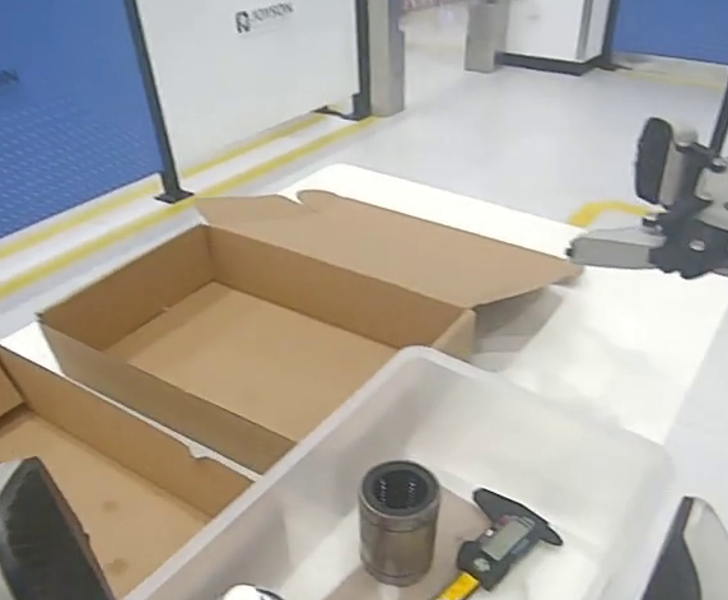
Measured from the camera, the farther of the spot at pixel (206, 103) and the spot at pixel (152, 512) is the spot at pixel (206, 103).
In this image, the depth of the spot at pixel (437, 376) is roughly 0.43 metres.
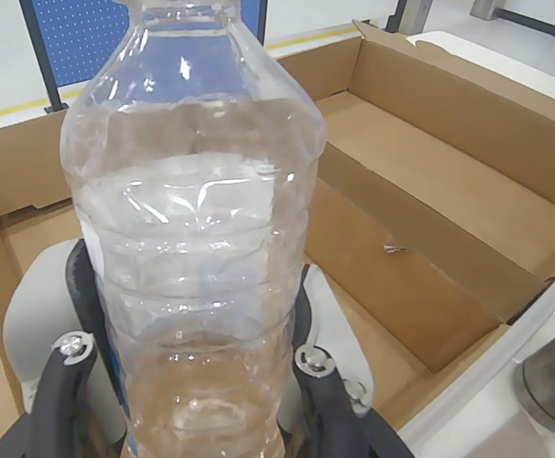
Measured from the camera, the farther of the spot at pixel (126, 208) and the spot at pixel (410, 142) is the spot at pixel (410, 142).
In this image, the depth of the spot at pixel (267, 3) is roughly 2.56 metres.
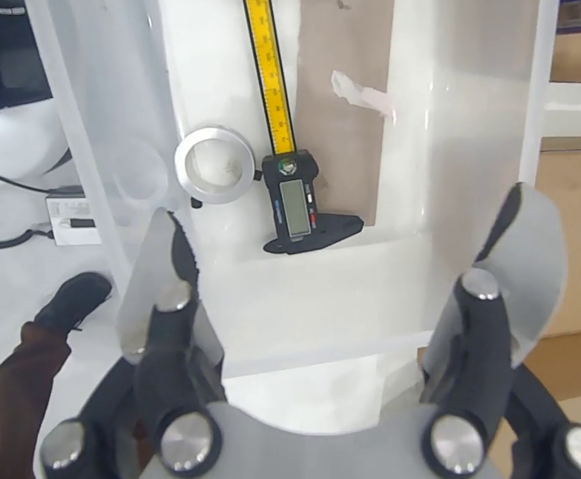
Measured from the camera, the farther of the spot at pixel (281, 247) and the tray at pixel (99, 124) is the spot at pixel (281, 247).
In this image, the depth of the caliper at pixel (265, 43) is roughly 0.20 metres.
